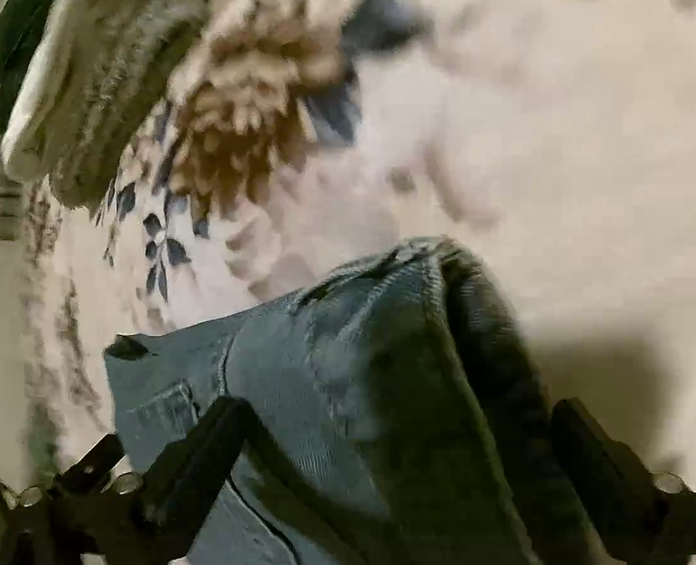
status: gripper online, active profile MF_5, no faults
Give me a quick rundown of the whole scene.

A wrist camera looks down at folded dark denim pants between two black gripper fingers. They rest on light fabric with a floral print. Something soft and fuzzy, off-white to olive, sits at the top left.

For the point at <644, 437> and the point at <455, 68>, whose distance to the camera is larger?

The point at <455, 68>.

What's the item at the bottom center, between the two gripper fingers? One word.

Pants

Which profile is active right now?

The active profile is MF_5.

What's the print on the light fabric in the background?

It has a floral print with a big brown bloom and dark bluish leaves.

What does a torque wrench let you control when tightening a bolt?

The tightening torque applied

